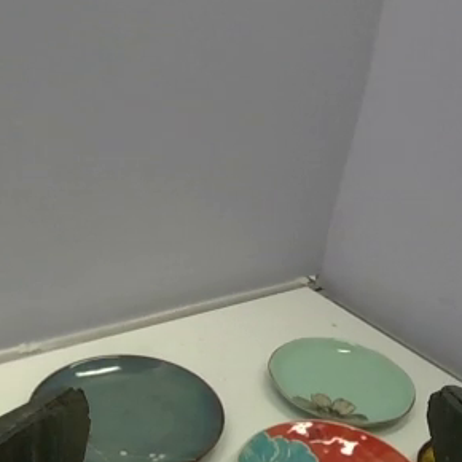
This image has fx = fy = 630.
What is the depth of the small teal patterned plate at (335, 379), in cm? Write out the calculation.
True size ≈ 19.7 cm
Edges: (270, 366), (415, 397)
Size in pixels = √((415 − 270)² + (397 − 366)²) = 148 px
Depth = focal length × true size / size in pixels = 630 × 19.7 / 148 = 83.9 cm
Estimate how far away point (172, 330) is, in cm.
89.8
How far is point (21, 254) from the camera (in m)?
0.742
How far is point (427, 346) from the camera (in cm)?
102.8
